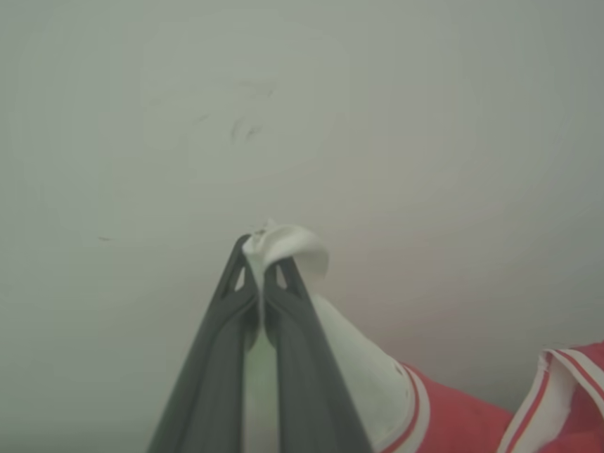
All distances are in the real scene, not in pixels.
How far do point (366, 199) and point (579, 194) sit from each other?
20.4 cm

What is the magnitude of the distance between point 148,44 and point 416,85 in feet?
0.641

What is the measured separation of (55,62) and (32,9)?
3.4 centimetres

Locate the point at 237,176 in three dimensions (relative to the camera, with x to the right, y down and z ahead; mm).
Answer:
(-52, -40, 268)

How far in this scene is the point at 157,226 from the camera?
27.4 cm

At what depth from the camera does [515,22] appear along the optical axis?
10.04 inches

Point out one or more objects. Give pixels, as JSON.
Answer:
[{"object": "bunched white sleeve", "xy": [363, 370]}]

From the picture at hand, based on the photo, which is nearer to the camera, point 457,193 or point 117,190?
point 117,190

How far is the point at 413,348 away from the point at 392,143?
222 millimetres

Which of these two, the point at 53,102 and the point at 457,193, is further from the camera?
the point at 457,193

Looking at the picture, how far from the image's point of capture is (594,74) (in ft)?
0.922

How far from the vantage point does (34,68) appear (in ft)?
0.702

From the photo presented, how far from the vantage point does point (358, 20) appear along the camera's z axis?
0.237 m

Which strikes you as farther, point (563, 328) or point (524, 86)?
point (563, 328)

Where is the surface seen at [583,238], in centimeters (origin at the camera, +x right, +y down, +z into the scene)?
(27.6, 1.2, 34.8)

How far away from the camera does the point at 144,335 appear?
0.317m

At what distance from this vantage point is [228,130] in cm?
25.2

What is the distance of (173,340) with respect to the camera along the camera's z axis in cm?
32.3
